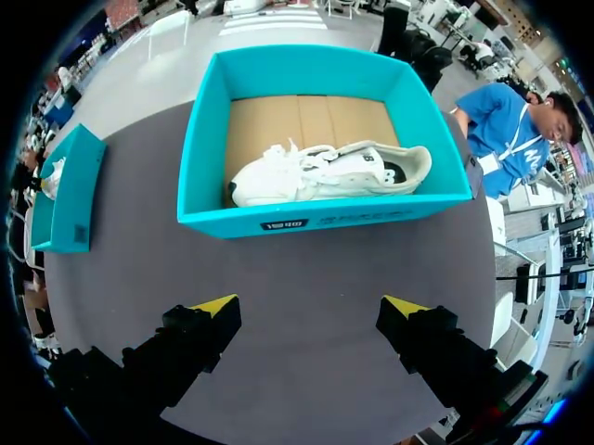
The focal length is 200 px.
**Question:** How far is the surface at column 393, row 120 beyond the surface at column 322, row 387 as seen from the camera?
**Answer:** About 9 centimeters

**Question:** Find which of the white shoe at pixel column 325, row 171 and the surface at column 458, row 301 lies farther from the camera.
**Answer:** The surface at column 458, row 301

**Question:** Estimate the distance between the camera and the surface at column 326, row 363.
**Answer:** About 28 centimeters

